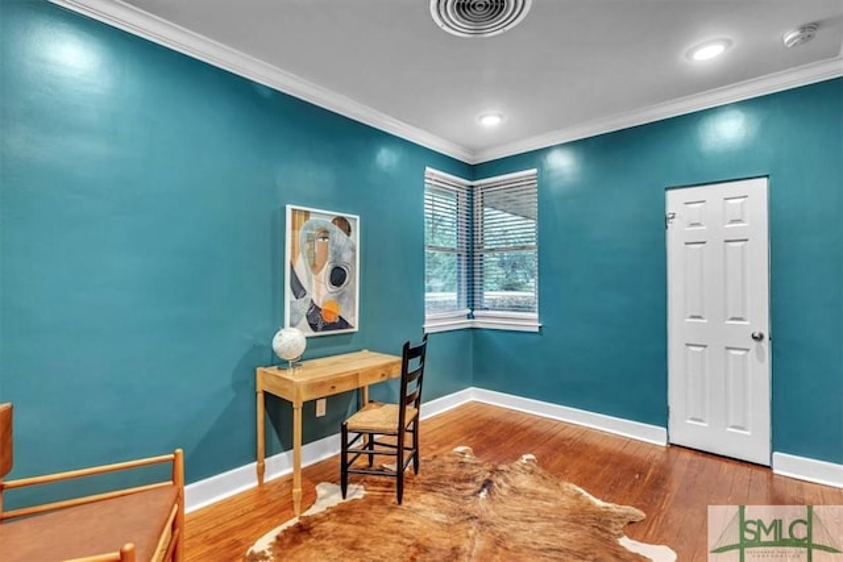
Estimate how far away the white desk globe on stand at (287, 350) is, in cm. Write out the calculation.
Edge pixels: (289, 327), (289, 368)
Actual size ≈ 25.9 cm
Apparent size = 368 − 327 = 41 px
Focal length ≈ 370 px
Depth = focal length × actual size ÷ apparent size = 370 × 25.9 ÷ 41 = 233.7 cm
